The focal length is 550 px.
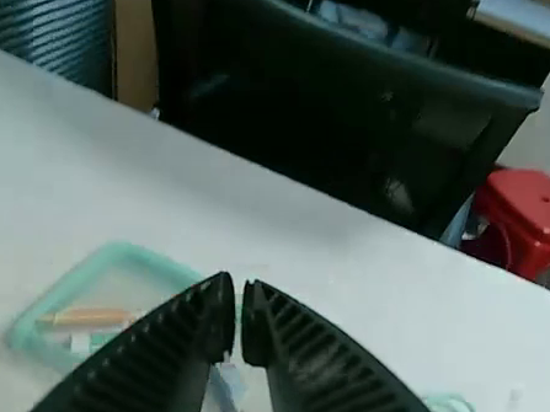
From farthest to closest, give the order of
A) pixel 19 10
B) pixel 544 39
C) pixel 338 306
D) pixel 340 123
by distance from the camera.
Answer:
pixel 544 39
pixel 19 10
pixel 340 123
pixel 338 306

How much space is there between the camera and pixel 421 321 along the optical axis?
20.42 inches

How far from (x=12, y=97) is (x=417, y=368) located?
0.507m

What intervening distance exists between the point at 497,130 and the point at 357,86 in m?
0.162

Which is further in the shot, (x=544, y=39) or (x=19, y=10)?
(x=544, y=39)

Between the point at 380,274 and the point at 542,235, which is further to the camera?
the point at 542,235

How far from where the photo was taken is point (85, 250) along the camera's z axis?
0.476m

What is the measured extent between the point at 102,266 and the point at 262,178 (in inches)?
8.60

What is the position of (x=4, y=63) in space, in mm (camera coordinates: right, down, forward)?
(-321, -170, 666)

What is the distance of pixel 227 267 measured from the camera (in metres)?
0.501

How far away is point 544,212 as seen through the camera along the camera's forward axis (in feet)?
4.889

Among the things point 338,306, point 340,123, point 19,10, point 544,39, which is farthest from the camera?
point 544,39

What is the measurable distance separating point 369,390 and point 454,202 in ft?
2.084

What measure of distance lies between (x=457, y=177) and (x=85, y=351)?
465 millimetres

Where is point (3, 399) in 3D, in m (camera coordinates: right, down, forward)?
(-0.177, 0.126, 0.365)

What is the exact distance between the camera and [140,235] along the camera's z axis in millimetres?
506

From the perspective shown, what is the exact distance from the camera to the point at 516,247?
1.498 m

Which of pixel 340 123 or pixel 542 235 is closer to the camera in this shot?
pixel 340 123

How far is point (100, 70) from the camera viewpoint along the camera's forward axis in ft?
4.848

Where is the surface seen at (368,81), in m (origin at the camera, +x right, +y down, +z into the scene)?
(0.107, -0.142, 0.630)

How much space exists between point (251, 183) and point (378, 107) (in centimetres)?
17.7

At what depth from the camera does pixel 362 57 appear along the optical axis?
0.582 meters

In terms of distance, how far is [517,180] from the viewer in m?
1.593
